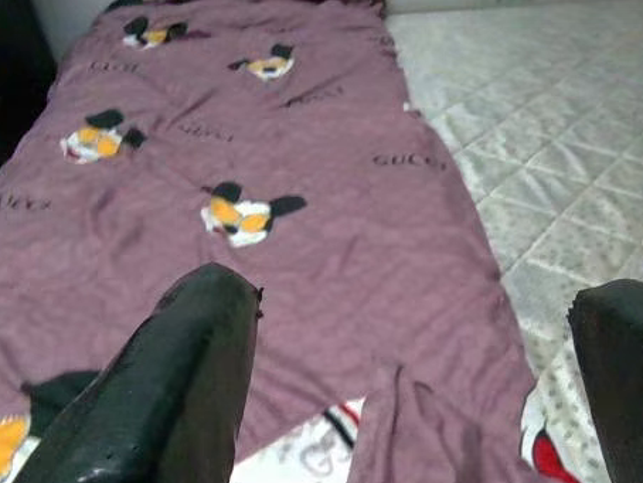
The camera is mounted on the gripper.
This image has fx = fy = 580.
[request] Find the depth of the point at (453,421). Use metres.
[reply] The depth is 0.397m.
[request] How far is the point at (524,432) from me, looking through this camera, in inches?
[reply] Looks like 17.3in.
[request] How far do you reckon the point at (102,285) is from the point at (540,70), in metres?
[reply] Straight line: 0.848m.
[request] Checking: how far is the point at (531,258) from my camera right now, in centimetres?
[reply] I'd say 64.1cm.
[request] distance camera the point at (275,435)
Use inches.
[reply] I'd say 18.3in.
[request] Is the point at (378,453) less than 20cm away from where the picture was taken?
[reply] No.
